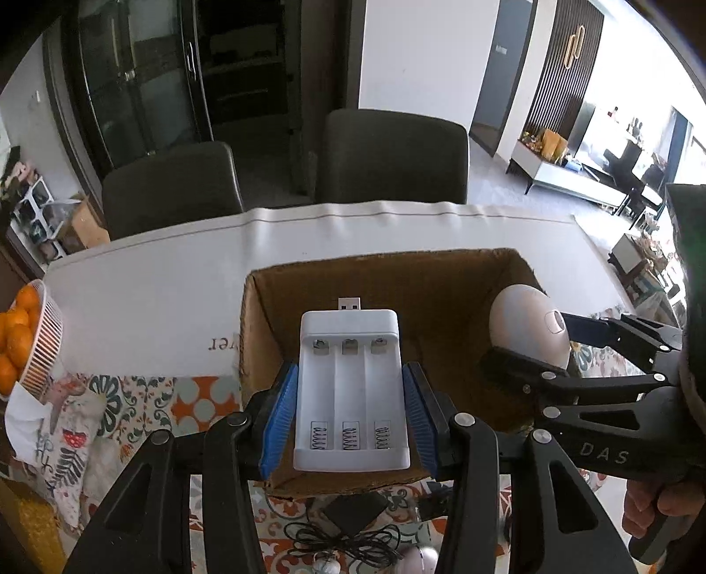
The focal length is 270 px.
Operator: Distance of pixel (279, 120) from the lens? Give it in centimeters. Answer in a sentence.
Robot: Pixel (279, 120) lies at roughly 247 cm from the camera.
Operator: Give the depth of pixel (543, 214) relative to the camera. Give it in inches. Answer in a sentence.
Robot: From the viewpoint of this photo, pixel (543, 214) is 21 in away.
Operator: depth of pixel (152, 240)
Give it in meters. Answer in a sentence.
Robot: Looking through the camera, pixel (152, 240) is about 0.41 m away.
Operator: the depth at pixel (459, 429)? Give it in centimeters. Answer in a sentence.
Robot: In camera coordinates, pixel (459, 429) has a depth of 7 cm.
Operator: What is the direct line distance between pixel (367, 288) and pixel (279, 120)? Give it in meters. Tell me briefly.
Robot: Straight-line distance, pixel (367, 288) to pixel (279, 120): 3.12 m.
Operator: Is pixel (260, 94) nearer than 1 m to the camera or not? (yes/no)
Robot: no
